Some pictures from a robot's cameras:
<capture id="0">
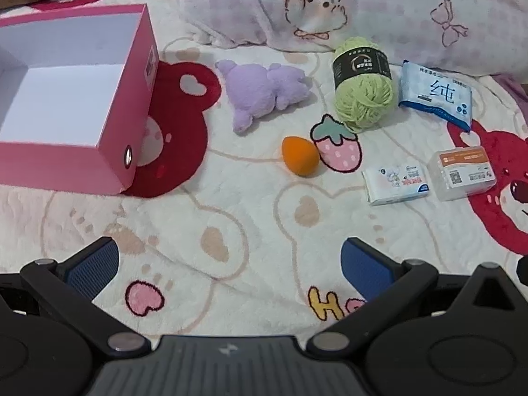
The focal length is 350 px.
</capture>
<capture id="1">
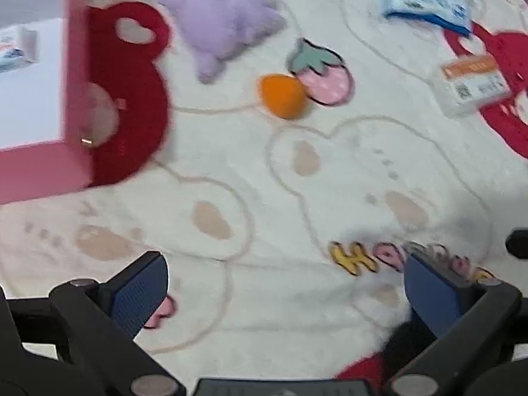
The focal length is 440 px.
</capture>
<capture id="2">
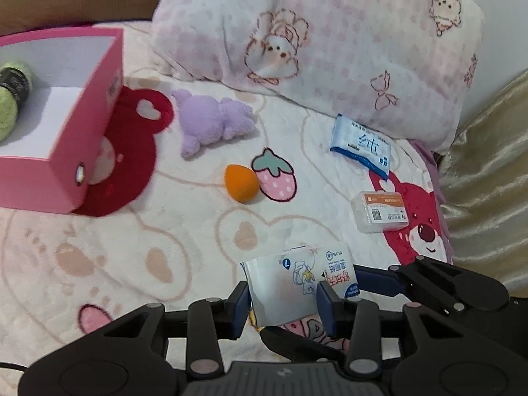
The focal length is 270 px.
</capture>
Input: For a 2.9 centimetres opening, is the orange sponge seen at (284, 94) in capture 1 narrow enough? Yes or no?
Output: no
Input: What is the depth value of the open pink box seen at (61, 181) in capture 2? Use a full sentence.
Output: The distance from the camera to the open pink box seen at (61, 181) in capture 2 is 17.5 centimetres.
